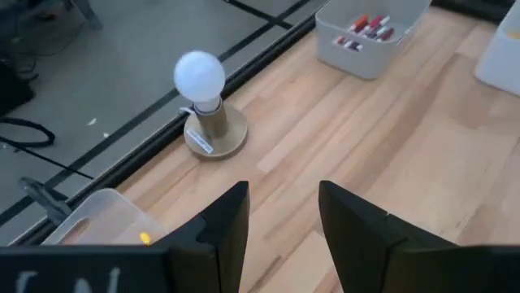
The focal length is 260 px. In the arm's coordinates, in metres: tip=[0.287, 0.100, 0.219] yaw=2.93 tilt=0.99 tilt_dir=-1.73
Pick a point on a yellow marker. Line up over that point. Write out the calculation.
Yellow marker: pixel (145, 236)
Going straight down, the gripper lands at: (288, 288)
Offset right in the image ≈ -0.183 m
Offset up in the image ≈ 0.062 m
Image right, in the arm's axes = (cos(yaw), sin(yaw)) = (cos(2.93), sin(2.93)) = (-0.978, 0.210)
Image up, in the arm's axes = (-sin(yaw), cos(yaw)) = (-0.210, -0.978)
Move = offset right × image right + offset up × image up = -0.183 × (-0.978, 0.210) + 0.062 × (-0.210, -0.978) = (0.166, -0.099) m
Target = tip + move = (0.287, 0.100) + (0.166, -0.099) = (0.453, 0.001) m
Distance to move = √(0.166² + (-0.099)²) = 0.193 m
Lined up before moving (within 0.02 m)? 0.193 ≥ 0.02, so no
